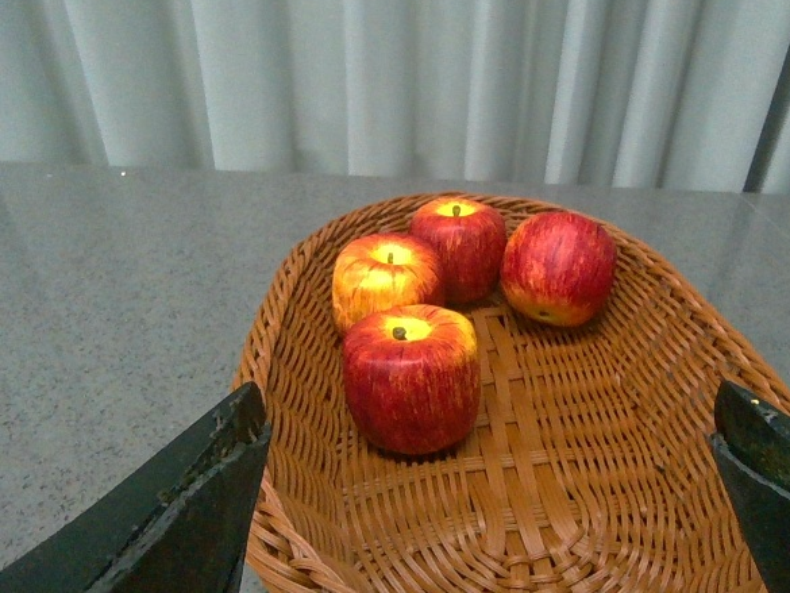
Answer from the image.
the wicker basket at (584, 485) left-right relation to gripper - right
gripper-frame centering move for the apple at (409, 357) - 2 cm left; 8 cm down
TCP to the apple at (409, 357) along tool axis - 11 cm
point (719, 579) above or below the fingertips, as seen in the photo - below
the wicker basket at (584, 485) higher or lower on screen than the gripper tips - lower
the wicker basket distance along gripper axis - 9 cm
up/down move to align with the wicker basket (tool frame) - 14 cm down
